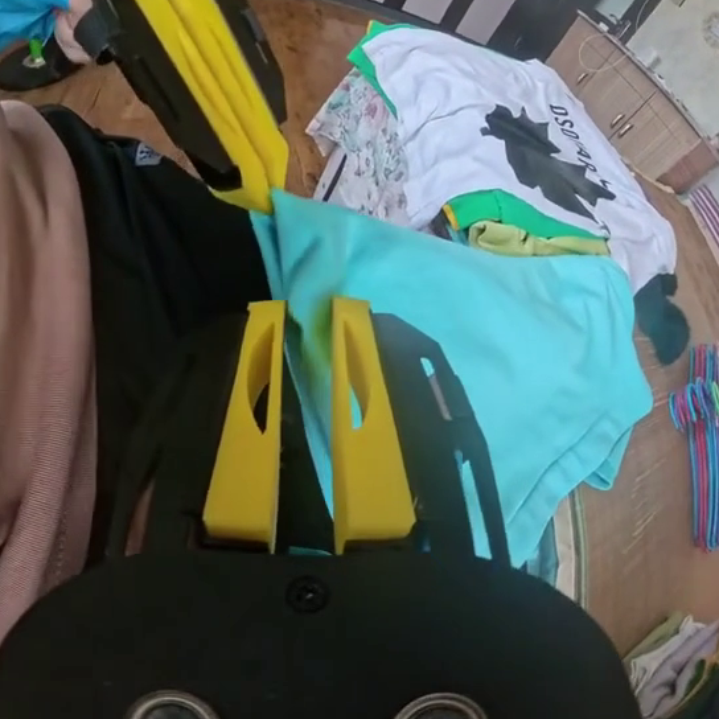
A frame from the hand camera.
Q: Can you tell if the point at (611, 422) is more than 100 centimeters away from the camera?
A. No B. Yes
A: A.
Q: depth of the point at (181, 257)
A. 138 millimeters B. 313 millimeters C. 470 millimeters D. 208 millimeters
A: D.
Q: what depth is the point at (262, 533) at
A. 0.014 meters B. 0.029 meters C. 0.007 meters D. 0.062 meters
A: D.
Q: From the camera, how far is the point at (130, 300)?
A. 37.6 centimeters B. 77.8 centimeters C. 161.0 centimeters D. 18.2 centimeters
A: D.
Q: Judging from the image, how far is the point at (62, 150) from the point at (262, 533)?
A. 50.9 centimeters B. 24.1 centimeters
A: B.
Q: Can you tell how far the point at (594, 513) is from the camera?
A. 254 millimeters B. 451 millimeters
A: B.
